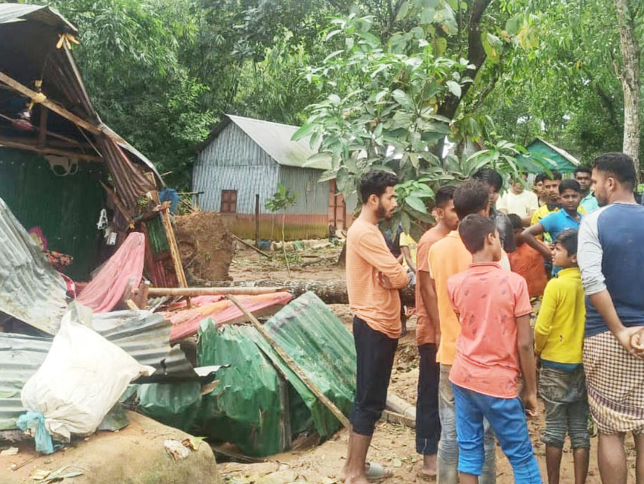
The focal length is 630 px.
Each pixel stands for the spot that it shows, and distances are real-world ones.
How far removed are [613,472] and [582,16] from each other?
8.27 metres

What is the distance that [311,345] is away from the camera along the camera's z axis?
210 inches

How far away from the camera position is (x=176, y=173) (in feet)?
72.4

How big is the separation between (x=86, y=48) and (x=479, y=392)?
14448 mm

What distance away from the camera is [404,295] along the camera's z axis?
21.1 feet

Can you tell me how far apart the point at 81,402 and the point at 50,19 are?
534 cm

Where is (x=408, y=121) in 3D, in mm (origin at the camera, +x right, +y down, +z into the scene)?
(622, -861, 4472)

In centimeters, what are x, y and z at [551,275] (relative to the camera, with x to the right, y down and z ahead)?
(188, 27, 503)

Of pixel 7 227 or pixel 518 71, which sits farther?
pixel 518 71

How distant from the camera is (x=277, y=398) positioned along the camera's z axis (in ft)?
15.3

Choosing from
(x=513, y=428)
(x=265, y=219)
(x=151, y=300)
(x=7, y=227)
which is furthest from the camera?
(x=265, y=219)

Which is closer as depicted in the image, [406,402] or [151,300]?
[406,402]

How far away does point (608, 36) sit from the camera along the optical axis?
10.2m

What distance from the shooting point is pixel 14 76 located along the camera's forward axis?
816cm

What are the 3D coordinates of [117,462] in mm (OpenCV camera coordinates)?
(-978, 1056, 3082)

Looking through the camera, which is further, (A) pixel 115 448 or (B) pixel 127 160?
(B) pixel 127 160

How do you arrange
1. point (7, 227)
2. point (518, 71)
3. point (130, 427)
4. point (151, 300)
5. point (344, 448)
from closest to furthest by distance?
1. point (130, 427)
2. point (344, 448)
3. point (7, 227)
4. point (151, 300)
5. point (518, 71)

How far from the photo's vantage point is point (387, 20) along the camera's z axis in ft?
31.2

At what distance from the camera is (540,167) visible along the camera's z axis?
460 centimetres

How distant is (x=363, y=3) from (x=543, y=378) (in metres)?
8.55

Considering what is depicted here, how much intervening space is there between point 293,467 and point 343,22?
338cm

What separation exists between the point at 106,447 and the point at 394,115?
2847 millimetres

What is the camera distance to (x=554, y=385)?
326 cm
